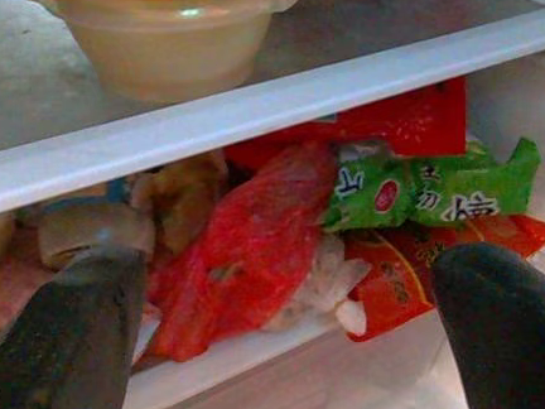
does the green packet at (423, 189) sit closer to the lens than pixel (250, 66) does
Nope
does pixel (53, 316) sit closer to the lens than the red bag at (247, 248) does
Yep
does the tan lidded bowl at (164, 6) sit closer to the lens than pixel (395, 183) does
Yep
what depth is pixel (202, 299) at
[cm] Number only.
33.6
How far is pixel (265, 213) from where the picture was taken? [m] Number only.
0.330
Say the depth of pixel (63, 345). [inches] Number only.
2.5
